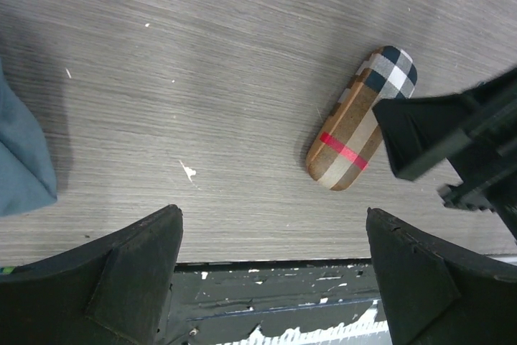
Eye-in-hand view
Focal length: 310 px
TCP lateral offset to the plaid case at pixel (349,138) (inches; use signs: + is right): 2.9
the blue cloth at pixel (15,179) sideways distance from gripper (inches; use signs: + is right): -6.8
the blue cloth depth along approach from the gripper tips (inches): 1.8
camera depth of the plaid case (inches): 12.1
